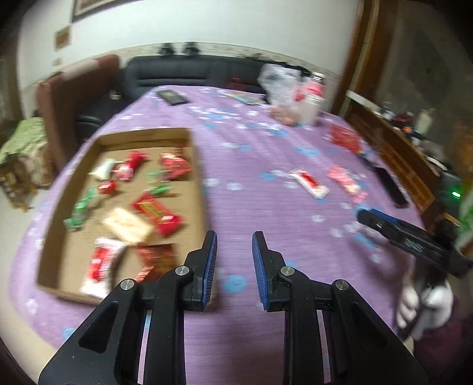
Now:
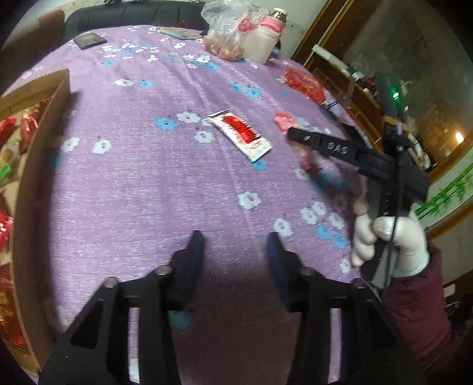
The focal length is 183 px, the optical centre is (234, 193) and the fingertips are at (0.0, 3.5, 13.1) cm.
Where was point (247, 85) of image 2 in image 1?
[307, 147]
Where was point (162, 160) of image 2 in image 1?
[272, 197]
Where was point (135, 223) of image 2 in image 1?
[266, 226]
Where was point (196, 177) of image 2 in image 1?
[291, 206]
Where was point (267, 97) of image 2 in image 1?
[322, 156]
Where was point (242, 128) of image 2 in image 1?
[311, 179]
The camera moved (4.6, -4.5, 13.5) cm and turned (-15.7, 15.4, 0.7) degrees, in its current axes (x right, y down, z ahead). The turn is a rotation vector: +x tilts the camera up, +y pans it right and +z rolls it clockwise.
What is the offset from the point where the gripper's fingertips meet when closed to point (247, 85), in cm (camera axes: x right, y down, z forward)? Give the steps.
Same point in image 1: (307, 147)
Lens distortion: too large to triangulate
Estimated depth ≈ 26.8 cm
Right of the camera ≈ 2.2 cm
Down from the camera ≈ -18.2 cm
From the fingertips = (right, down, depth) − fingertips = (2.2, -18.2, 26.8) − (0.0, 3.5, 13.1) = (2.2, -21.7, 13.7) cm
Between the fingers? no
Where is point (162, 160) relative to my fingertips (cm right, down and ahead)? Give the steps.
Same point in image 1: (272, 197)
Lens distortion: too large to triangulate
Estimated depth ≈ 15.1 cm
Right of the camera ≈ -6.4 cm
Down from the camera ≈ -2.9 cm
From the fingertips = (right, down, depth) − fingertips = (-6.4, -2.9, 15.1) − (0.0, 3.5, 13.1) = (-6.4, -6.4, 2.0) cm
Between the fingers? no
